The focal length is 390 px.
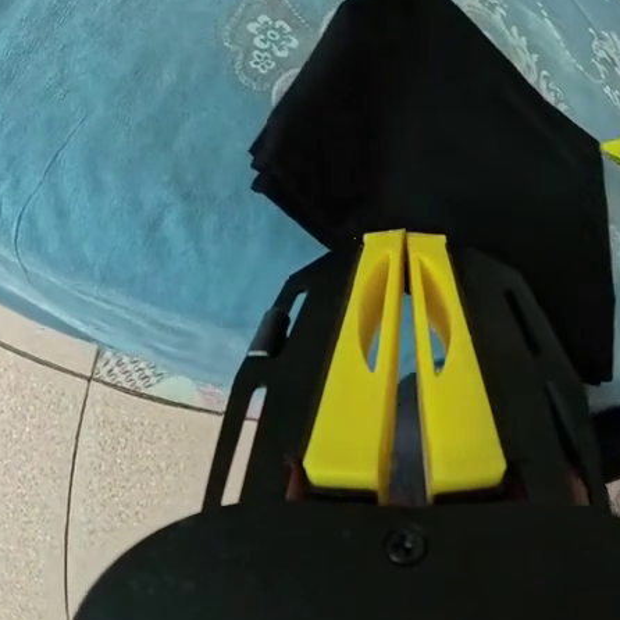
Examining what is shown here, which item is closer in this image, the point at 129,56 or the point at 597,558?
the point at 597,558

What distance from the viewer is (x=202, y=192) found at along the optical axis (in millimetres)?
318

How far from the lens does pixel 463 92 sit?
0.379m

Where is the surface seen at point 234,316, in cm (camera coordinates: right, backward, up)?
(-6.5, -34.0, -0.6)

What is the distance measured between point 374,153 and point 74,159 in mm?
268

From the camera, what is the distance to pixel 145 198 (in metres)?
0.304

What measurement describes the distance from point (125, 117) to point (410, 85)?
28.8 cm

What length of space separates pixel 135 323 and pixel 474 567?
1.121 feet

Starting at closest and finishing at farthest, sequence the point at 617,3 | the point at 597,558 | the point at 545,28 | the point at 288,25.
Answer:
the point at 597,558
the point at 288,25
the point at 545,28
the point at 617,3

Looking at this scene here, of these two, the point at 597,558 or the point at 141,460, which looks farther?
the point at 141,460

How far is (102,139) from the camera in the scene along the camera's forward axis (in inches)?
11.52

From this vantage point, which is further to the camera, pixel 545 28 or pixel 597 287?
pixel 545 28

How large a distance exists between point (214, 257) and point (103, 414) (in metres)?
0.864

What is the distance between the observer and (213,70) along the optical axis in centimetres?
33.2

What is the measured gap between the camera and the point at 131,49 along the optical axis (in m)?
0.305

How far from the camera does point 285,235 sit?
1.107 ft

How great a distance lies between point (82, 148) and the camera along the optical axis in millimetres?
287

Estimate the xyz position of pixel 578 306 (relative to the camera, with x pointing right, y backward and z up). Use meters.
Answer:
(0.318, -0.394, -0.004)

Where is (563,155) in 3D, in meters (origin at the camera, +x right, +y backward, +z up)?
(0.350, -0.438, 0.213)

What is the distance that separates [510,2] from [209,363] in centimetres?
82.2

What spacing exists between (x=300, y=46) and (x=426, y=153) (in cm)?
18.5

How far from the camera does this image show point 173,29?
1.052 ft

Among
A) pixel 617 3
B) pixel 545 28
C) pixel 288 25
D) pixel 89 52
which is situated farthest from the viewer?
pixel 617 3
